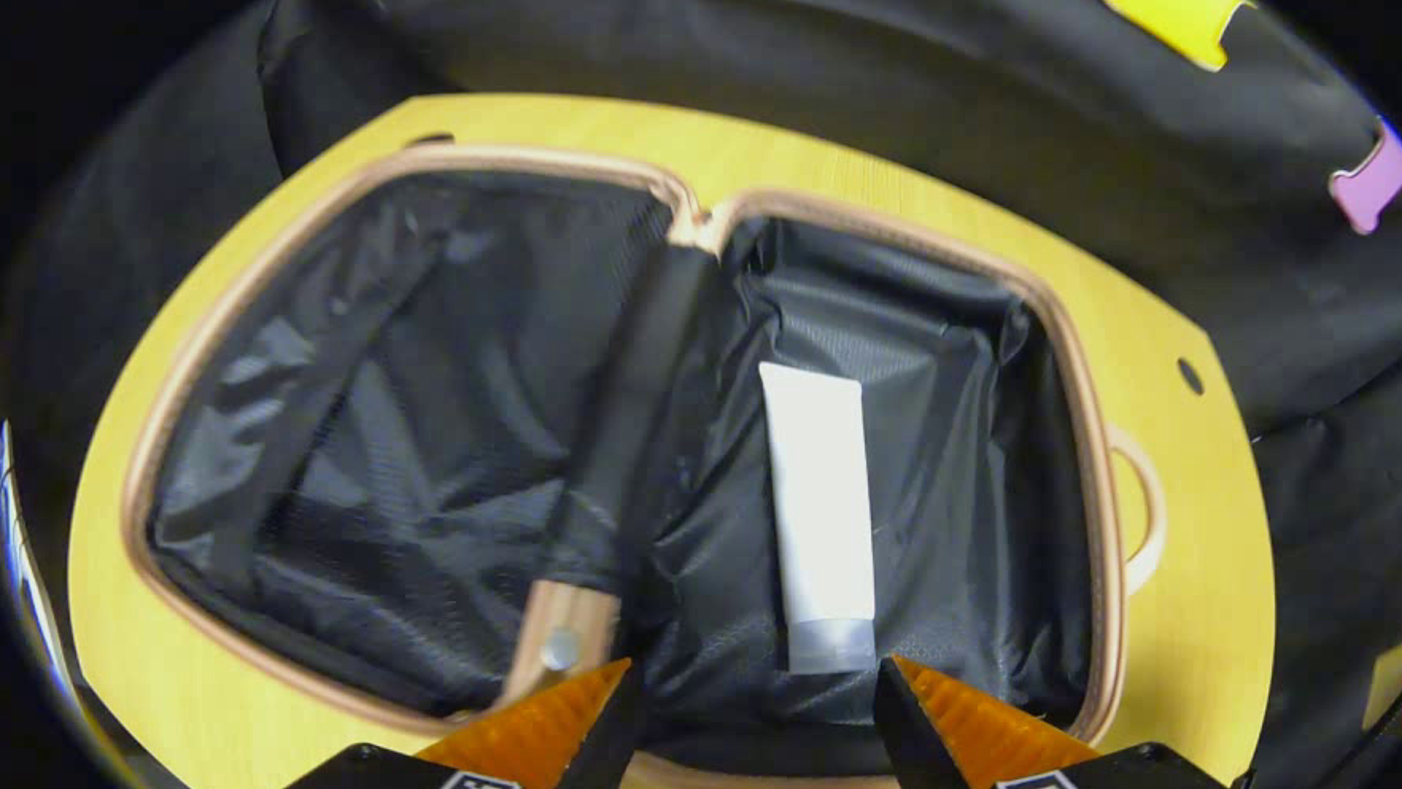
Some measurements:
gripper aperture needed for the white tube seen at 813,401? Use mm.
43
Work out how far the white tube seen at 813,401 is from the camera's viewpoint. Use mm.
252
